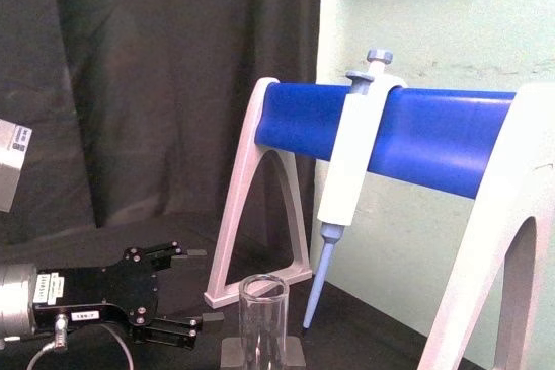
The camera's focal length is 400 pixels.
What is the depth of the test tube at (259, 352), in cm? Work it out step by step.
True size ≈ 1.5 cm
Endpoints: (243, 352), (284, 352)
Size in pixels = 284 - 243 = 41 px
Distance from the camera = focal length × true size / size in pixels = 400 × 1.5 / 41 = 14.6 cm
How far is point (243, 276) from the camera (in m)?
0.601
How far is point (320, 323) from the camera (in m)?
0.485
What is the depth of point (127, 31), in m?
0.682
